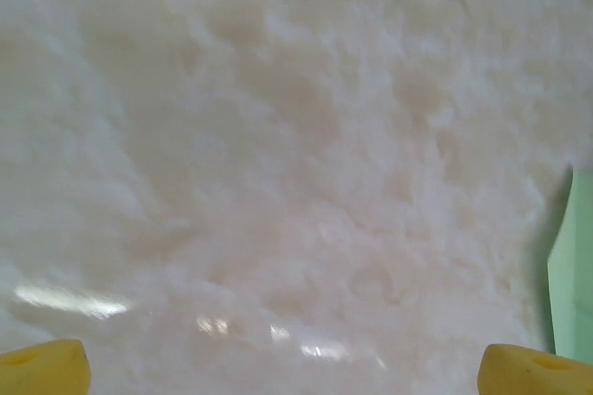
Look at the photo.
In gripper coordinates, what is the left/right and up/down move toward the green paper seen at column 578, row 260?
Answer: Right: 21.8 cm / down: 8.3 cm.
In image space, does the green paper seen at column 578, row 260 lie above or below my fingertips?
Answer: Above.
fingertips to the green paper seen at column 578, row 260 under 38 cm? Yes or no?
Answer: Yes.
